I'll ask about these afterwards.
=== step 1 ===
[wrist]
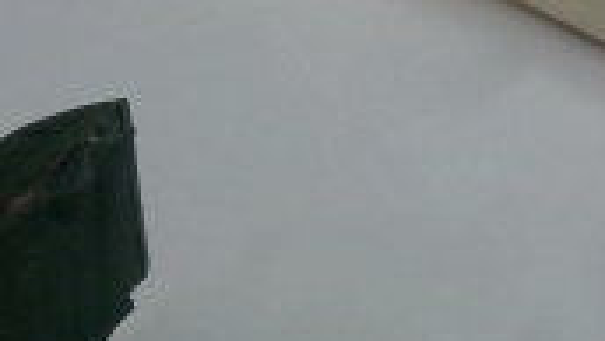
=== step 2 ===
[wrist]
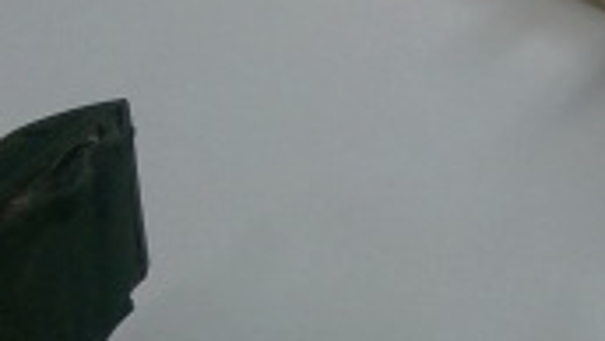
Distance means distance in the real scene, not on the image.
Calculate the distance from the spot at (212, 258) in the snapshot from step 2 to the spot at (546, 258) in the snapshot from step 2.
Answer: 9.0 centimeters
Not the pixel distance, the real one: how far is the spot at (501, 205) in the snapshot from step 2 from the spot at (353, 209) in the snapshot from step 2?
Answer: 4.4 centimeters
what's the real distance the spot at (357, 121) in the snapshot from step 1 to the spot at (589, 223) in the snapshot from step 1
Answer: 8.5 centimeters
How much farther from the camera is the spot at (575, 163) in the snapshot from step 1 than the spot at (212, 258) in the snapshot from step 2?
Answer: 4.5 centimeters
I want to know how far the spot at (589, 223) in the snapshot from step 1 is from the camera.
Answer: 23.3 centimeters
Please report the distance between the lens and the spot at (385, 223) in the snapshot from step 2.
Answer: 21.5 centimeters
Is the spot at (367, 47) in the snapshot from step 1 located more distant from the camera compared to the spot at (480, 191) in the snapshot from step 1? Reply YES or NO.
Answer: YES
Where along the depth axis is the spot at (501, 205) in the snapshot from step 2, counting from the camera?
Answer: 22.1 centimeters
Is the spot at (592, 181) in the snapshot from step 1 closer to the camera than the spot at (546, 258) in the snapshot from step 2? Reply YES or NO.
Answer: NO
